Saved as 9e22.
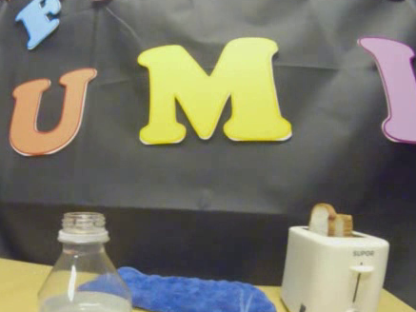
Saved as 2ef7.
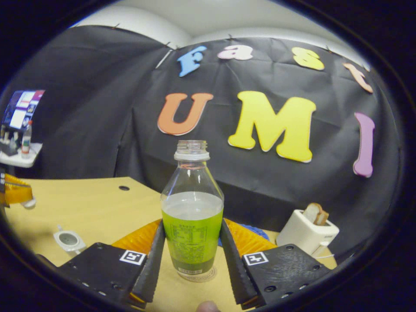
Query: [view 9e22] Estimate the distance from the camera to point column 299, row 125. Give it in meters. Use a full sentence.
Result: Point column 299, row 125 is at a depth of 0.585 metres.
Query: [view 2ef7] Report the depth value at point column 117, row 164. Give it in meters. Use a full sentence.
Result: The z-distance from the camera to point column 117, row 164 is 0.839 metres.
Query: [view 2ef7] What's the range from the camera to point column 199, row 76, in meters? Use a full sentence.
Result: In camera coordinates, point column 199, row 76 has a depth of 0.699 metres.
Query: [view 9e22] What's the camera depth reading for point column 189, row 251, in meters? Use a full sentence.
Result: Point column 189, row 251 sits 0.581 metres from the camera.
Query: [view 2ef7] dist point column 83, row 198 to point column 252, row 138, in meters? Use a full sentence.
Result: The actual distance between point column 83, row 198 and point column 252, row 138 is close to 0.666 metres.
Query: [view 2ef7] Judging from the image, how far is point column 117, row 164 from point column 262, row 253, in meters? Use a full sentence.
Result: As the crow flies, point column 117, row 164 to point column 262, row 253 is 1.030 metres.
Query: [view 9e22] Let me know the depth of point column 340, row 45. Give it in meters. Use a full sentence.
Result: The image puts point column 340, row 45 at a depth of 0.602 metres.
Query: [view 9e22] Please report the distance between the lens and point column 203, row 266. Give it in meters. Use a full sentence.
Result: Relative to the camera, point column 203, row 266 sits at a depth of 0.572 metres.
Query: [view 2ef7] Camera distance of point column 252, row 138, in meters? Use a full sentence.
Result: The distance from the camera to point column 252, row 138 is 0.500 metres.
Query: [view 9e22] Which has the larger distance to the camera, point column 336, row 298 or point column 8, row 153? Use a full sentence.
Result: Comparing point column 8, row 153 and point column 336, row 298, the more distant object is point column 8, row 153.
